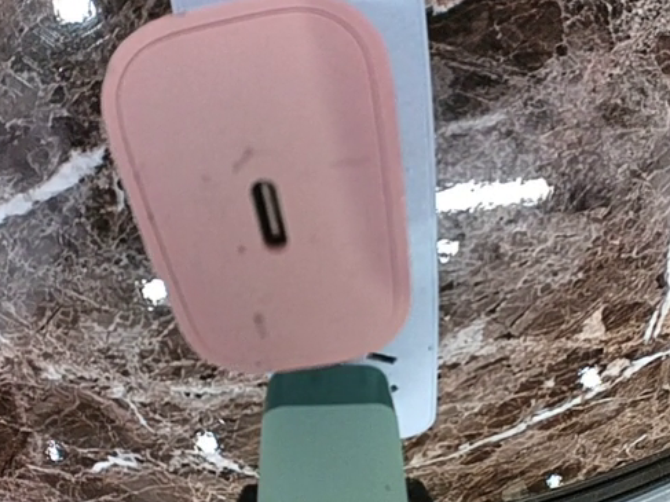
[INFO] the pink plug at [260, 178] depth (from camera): 44 mm
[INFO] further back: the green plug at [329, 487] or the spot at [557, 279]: the spot at [557, 279]
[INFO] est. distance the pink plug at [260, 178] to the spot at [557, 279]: 130 mm
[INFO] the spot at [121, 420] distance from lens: 159 mm
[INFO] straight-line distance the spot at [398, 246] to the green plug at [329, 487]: 47 mm
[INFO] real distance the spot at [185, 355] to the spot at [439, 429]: 103 mm
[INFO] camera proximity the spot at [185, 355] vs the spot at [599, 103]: the spot at [599, 103]
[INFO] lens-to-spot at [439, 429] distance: 177 mm
